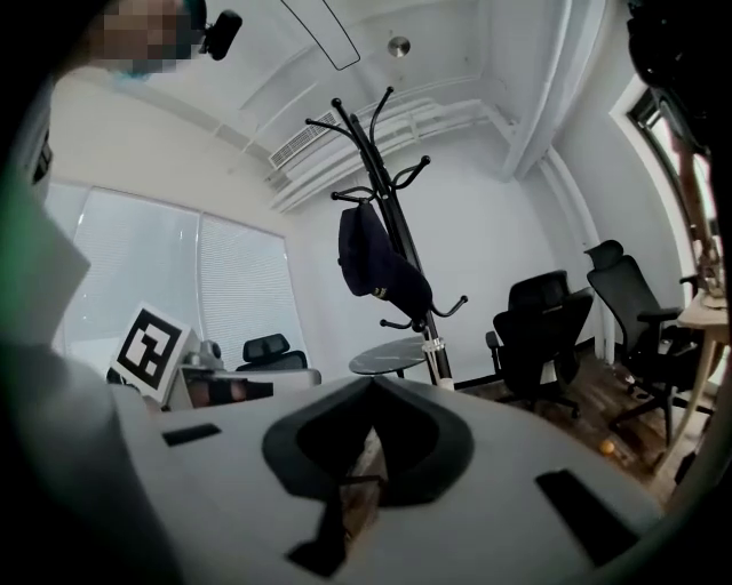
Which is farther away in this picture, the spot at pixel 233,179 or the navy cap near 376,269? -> the spot at pixel 233,179
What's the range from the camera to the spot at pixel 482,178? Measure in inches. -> 57.8 in
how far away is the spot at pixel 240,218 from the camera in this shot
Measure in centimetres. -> 163.8 cm
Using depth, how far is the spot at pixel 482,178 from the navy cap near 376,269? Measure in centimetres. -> 201.5 cm
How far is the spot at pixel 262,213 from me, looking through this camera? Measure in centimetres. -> 192.4 cm
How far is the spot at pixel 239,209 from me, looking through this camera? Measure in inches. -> 64.4 in
